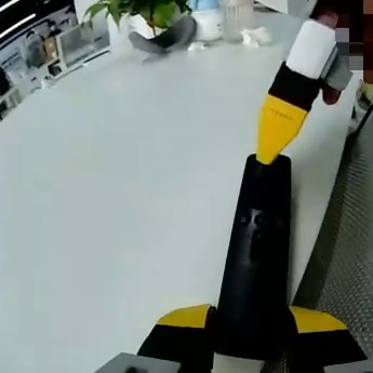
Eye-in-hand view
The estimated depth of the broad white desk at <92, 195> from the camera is 21.8 centimeters.
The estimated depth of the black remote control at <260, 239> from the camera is 12.4 centimeters.
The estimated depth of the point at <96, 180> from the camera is 23.1 centimeters.
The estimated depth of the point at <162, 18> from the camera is 50.1 centimeters.
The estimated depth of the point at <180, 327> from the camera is 8.4 centimeters.
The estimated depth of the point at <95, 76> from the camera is 54.4 centimeters.
